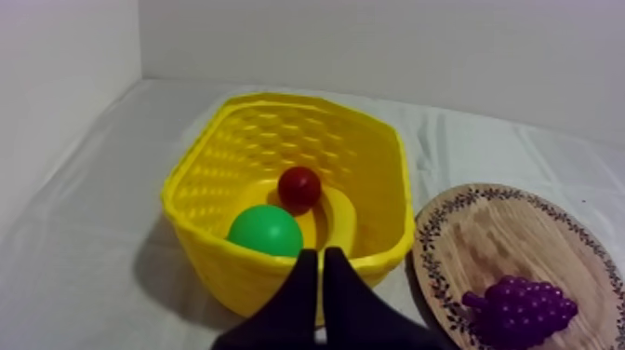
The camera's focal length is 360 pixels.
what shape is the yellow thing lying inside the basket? long and curved, like a banana
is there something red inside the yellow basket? yes, there's a round red thing in it.
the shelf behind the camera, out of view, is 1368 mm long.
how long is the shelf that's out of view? 1368 mm
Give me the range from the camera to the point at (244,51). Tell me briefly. Its depth is about 625 mm.
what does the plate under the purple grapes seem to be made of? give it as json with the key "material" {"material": "wood"}
